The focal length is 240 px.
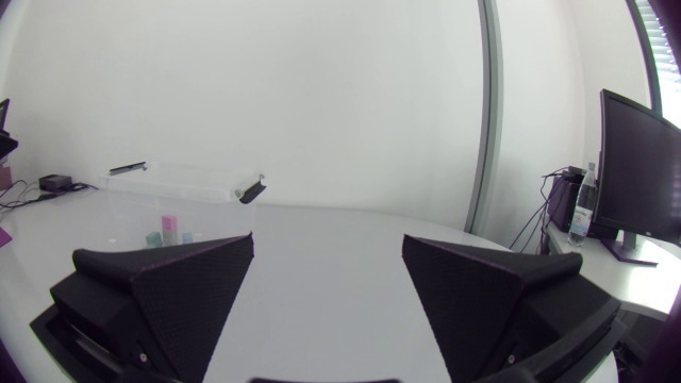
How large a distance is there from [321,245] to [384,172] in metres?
0.395

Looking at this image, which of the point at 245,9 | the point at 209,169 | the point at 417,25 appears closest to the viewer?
the point at 209,169

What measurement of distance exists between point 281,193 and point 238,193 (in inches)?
20.05

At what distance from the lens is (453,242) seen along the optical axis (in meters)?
0.580

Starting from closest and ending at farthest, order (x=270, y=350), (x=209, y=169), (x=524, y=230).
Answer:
(x=270, y=350)
(x=209, y=169)
(x=524, y=230)

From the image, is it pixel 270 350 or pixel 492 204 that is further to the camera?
pixel 492 204

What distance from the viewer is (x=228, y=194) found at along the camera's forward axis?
0.895 feet

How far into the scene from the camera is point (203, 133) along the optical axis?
730 millimetres

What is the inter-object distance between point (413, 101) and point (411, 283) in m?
0.621

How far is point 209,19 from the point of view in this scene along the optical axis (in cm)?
64.2

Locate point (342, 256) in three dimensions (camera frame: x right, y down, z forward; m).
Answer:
(0.023, 0.163, 0.489)

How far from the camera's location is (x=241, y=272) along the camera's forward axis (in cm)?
8.9

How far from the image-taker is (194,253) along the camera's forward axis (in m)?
0.060

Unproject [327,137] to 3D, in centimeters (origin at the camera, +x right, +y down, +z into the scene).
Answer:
(-1.2, -13.5, 78.1)

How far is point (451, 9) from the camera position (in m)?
0.717

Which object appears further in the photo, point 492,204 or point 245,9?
point 492,204

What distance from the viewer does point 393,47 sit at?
0.738m

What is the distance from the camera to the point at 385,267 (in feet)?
1.489

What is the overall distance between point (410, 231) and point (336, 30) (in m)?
0.683

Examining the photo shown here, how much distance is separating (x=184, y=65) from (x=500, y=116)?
3.398 feet

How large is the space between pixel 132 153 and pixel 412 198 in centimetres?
109.4

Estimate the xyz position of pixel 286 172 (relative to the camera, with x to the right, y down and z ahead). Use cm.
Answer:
(-14.5, -2.1, 79.0)
